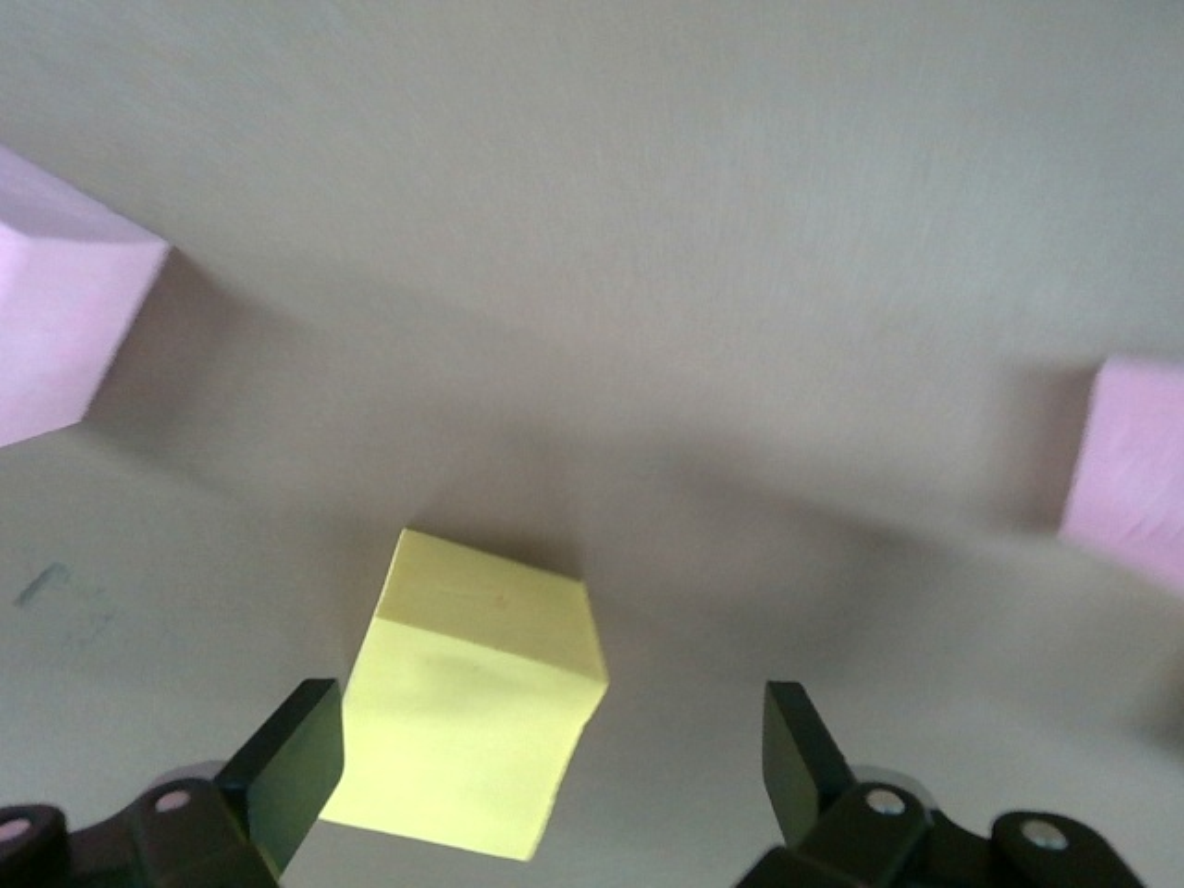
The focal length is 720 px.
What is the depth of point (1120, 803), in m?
0.300
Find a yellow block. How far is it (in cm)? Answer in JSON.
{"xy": [478, 679], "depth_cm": 17.5}
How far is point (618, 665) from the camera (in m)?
0.252
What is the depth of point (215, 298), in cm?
20.5
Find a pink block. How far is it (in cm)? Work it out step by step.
Pixel: (1123, 513)
Endpoints: (1122, 359), (1122, 563)
Apparent span = 563 - 359 = 204 px
Actual span ≈ 6.9 cm
Distance = focal length * actual span / apparent span = 720 * 6.9 / 204 = 24.4 cm
